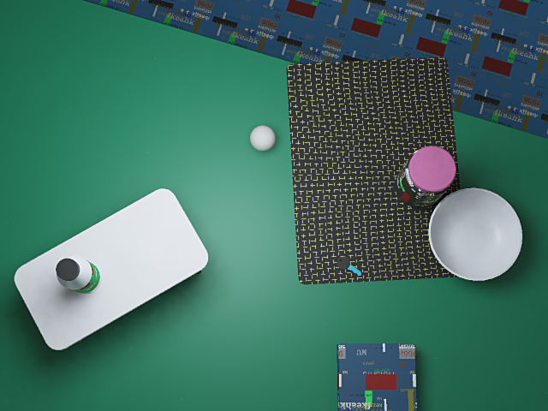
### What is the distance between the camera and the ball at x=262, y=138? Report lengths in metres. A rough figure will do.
1.3 meters

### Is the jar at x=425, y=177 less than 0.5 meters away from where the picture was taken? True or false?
false

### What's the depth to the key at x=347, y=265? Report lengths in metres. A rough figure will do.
1.3 meters

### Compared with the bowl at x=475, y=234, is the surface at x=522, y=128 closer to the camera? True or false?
false

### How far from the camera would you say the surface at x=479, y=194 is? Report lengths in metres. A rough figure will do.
1.3 meters

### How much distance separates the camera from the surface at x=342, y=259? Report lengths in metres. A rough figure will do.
1.3 meters

